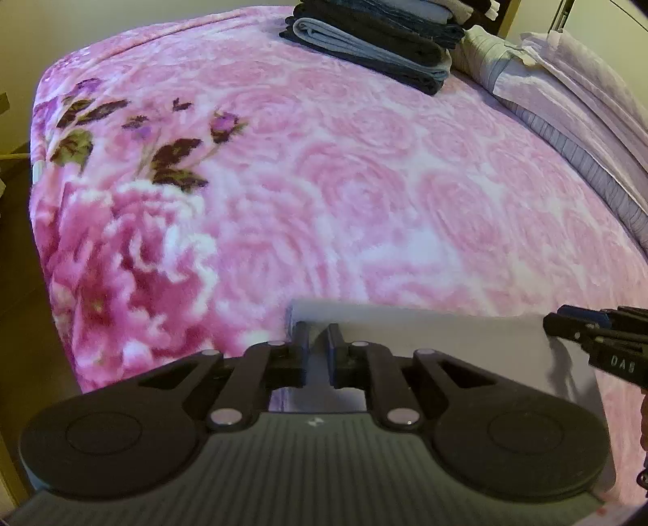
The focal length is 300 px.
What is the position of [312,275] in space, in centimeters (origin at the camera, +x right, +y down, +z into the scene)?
(-0.5, 1.2, 17.9)

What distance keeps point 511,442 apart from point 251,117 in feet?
0.981

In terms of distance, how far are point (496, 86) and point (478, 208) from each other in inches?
15.26

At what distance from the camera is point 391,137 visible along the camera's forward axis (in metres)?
0.304

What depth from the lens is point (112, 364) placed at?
0.406 ft

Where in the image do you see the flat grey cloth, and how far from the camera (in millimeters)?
[446,336], 169 millimeters

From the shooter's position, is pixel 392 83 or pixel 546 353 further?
pixel 392 83

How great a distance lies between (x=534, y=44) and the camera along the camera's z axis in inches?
14.93

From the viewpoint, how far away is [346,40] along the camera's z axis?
416 millimetres

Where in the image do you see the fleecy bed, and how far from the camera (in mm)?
(365, 182), 242 mm

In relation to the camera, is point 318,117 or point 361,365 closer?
point 361,365

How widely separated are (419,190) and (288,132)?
129 millimetres

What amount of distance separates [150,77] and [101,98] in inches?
2.78

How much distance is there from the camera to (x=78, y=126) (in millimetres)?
216

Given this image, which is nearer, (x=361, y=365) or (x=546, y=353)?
(x=361, y=365)

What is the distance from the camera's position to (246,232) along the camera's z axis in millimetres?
185

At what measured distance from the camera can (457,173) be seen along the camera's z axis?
0.296 meters

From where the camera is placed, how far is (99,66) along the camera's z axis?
30.3cm

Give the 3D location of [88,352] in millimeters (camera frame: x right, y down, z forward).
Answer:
(-128, 53, 124)
